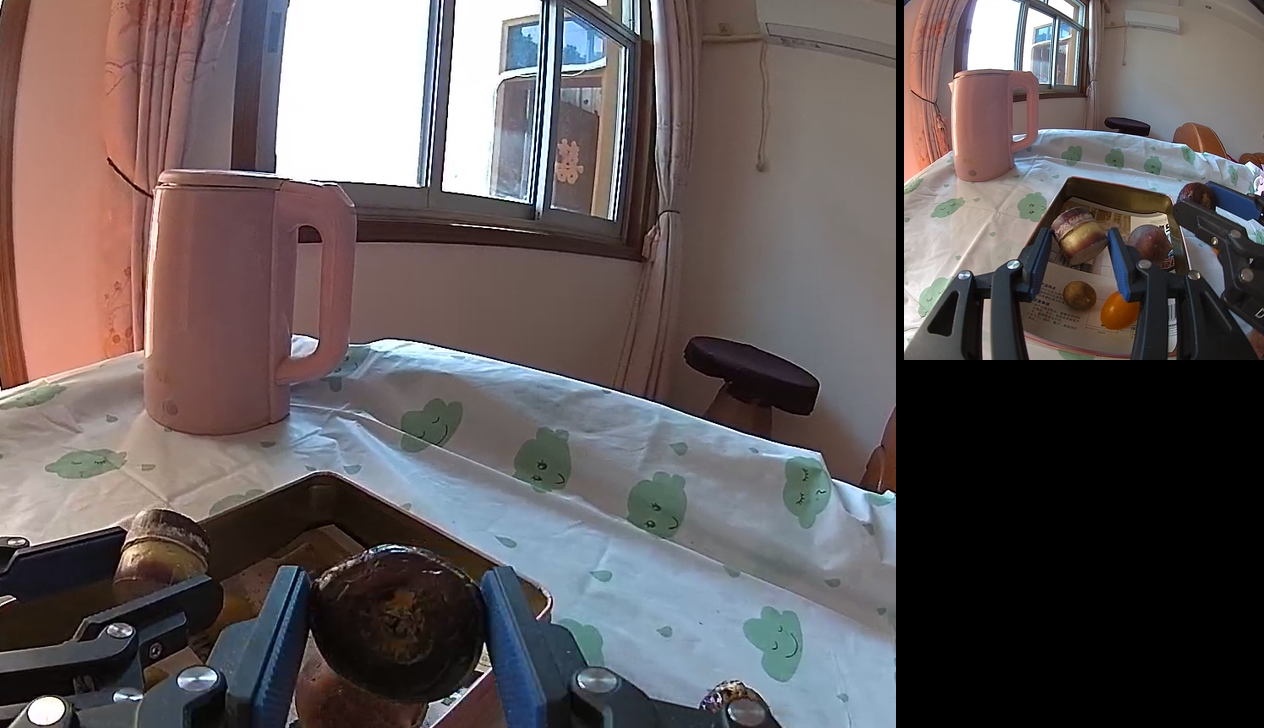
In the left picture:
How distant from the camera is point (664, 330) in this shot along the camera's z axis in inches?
87.96

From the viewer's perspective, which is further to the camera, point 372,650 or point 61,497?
point 61,497

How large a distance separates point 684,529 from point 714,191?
2.392 meters

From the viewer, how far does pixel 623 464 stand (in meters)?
0.358

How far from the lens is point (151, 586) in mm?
134

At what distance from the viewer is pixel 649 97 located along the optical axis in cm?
201.8

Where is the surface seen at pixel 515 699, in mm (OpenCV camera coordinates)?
(14, 58, 78)

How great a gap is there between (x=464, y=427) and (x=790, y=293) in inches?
89.59

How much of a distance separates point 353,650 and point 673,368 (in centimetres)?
247.0

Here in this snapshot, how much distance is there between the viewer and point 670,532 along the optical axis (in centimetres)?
33.2

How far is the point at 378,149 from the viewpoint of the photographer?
138.2 cm

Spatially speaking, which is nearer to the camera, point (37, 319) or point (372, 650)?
point (372, 650)

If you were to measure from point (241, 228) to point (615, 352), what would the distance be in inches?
84.89

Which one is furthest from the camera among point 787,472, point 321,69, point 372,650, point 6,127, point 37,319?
point 321,69

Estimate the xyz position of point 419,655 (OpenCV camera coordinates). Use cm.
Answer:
(-0.5, 6.2, 9.8)

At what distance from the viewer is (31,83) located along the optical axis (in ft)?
2.158

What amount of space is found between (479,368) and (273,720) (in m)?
0.388

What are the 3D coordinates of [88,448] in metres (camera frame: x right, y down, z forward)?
(-0.288, 0.058, 0.341)

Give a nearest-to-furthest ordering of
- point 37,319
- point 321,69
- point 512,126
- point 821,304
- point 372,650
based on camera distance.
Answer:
point 372,650, point 37,319, point 321,69, point 512,126, point 821,304

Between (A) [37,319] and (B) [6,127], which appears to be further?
(A) [37,319]

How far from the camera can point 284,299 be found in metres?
0.410

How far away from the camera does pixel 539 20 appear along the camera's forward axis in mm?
1640

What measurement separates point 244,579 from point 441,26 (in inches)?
62.68
